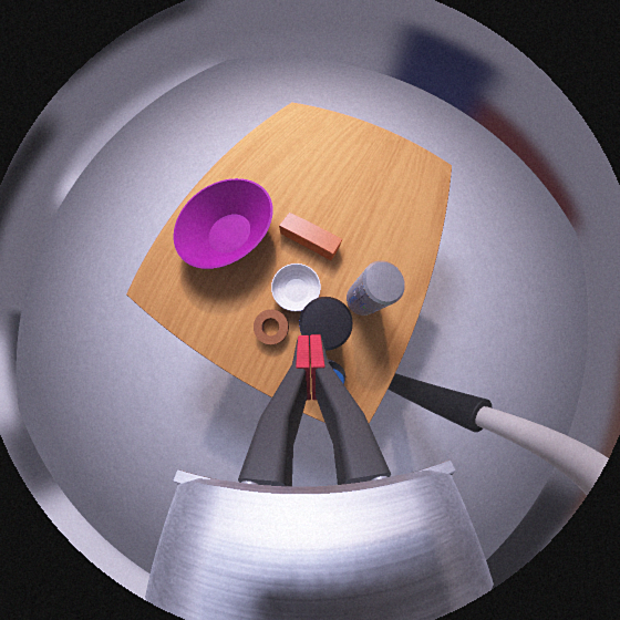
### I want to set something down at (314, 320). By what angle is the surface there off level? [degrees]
0

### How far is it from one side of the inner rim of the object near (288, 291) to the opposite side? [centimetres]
8.5

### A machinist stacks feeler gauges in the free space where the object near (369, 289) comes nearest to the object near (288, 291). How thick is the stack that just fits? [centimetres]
5.3

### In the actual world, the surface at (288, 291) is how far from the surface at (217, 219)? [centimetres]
24.3

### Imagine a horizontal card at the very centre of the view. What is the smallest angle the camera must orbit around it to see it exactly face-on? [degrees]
9

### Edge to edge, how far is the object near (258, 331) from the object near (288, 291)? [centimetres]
1.0

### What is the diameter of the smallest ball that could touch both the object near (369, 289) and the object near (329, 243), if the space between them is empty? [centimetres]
6.5

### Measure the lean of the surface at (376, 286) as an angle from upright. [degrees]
90

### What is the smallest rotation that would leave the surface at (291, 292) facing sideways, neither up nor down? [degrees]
89

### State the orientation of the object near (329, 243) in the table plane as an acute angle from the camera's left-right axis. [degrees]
31

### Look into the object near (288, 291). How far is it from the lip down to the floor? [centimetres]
2.7

